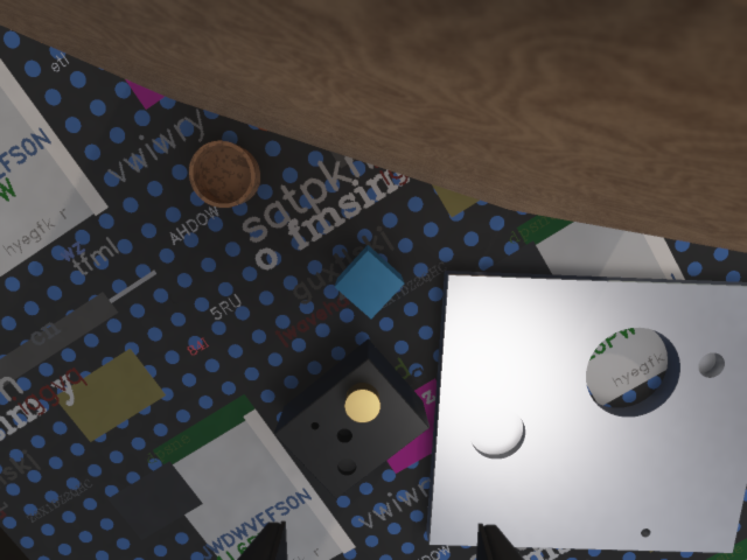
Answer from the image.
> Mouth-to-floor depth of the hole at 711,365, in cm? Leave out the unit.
0.7
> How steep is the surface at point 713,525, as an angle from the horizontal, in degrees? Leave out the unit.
0
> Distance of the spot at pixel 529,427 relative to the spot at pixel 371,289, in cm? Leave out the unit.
11.9
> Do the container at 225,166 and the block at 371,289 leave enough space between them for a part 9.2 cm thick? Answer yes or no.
No
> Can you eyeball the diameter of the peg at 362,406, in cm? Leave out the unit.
1.7
